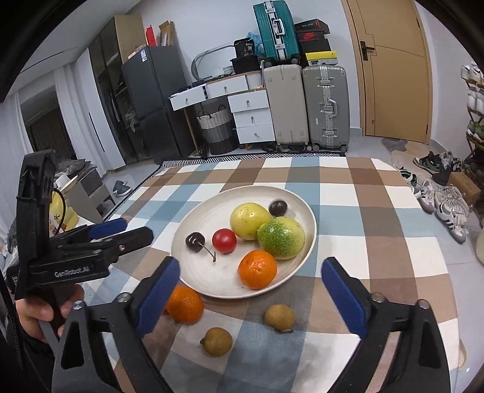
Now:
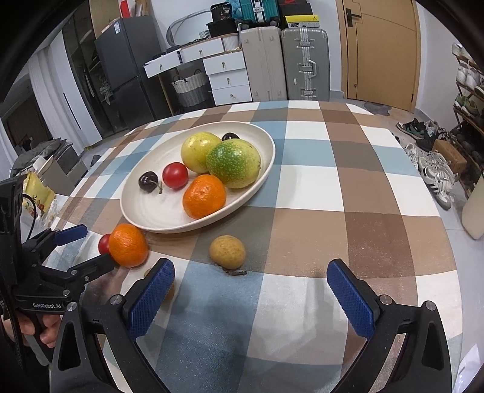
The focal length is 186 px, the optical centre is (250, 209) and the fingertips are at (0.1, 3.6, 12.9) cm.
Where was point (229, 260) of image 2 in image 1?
[281, 323]
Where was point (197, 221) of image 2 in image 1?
[254, 292]
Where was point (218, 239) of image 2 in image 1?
[272, 308]
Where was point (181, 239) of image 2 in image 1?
[235, 303]
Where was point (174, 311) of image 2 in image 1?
[232, 362]
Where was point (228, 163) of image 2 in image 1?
[280, 243]
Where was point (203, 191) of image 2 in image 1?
[260, 268]
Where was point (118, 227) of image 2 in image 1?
[176, 290]
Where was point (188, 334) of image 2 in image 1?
[243, 379]
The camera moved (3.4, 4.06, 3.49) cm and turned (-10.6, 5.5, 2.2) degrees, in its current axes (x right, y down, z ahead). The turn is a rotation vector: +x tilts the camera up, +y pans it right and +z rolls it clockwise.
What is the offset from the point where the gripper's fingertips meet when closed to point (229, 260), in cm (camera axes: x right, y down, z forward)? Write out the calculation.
Same point in image 1: (281, 323)
Lens distortion: too large to triangulate
Depth ≈ 13.2 cm
Right of the camera = (x - centre x) × depth / focal length = (229 - 250) × 13.2 / 186 = -1.5 cm
Down from the camera = (y - centre y) × depth / focal length = (260 - 209) × 13.2 / 186 = 3.6 cm
Offset = (right, down, depth) - fingertips = (-1.5, 3.6, 13.2) - (0.1, 3.6, 12.9) = (-1.6, 0.0, 0.3) cm
Between the fingers? yes
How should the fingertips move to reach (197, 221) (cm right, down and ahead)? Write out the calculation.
Same point in image 1: (254, 292)
Lens distortion: small
With the camera's turn undone = (254, 292) rotated by (10.6, -5.5, -2.2) degrees = (239, 254)
Disparity in x = 239 - 197 = 42 px
Pixels from centre = 239 - 250 = -11 px
Depth = (focal length × move right - pixels from centre × move ahead) / disparity = (186 × 3.4 - (-11) × 3.49) / 42 = (632.4 - (-38.39)) / 42 = 670.79 / 42 = 16.0 cm
Right of the camera = (x - centre x) × depth / focal length = (197 - 250) × 16.0 / 186 = -4.6 cm
Down from the camera = (y - centre y) × depth / focal length = (221 - 209) × 16.0 / 186 = 1.0 cm
Offset = (right, down, depth) - fingertips = (-4.6, 1.0, 16.0) - (0.1, 3.6, 12.9) = (-4.7, -2.6, 3.1) cm
Between the fingers? no
